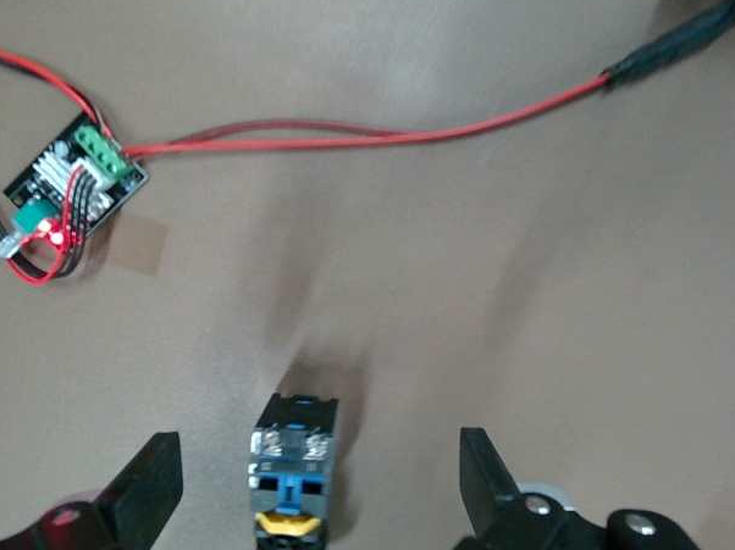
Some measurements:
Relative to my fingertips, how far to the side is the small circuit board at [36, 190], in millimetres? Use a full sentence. With respect to the gripper tips, the lateral displacement of the small circuit board at [36, 190] is 117 millimetres left.
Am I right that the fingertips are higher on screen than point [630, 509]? Yes.
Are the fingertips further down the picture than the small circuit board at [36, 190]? Yes.
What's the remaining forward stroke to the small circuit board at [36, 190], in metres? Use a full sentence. Looking down the gripper's axis, the fingertips are behind the small circuit board at [36, 190] by 0.032 metres.
